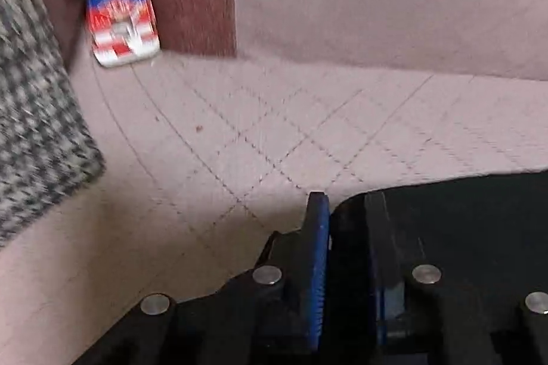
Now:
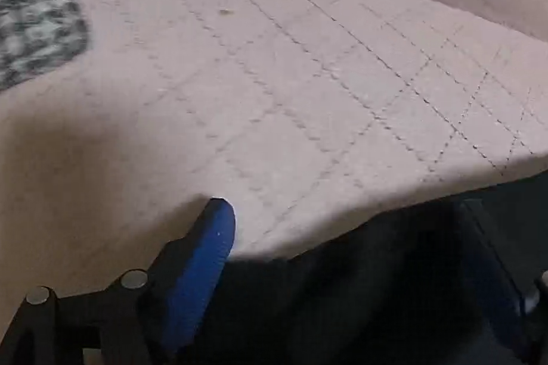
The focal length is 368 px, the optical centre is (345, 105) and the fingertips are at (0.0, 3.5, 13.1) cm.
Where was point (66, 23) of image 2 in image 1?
[86, 156]
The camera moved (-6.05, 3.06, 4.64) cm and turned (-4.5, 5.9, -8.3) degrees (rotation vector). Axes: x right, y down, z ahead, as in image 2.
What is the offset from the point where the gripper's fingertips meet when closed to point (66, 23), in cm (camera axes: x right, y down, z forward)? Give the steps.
Same point in image 1: (86, 156)
Lens distortion: too large to triangulate
Depth by eye ≈ 12.8 cm
Right of the camera ≈ -12.7 cm
Down from the camera ≈ -3.7 cm
Offset = (right, down, depth) - fingertips = (-12.7, -3.7, 12.8) - (0.0, 3.5, 13.1) = (-12.7, -7.2, -0.3) cm
Would the fingertips close on that exact spot? no
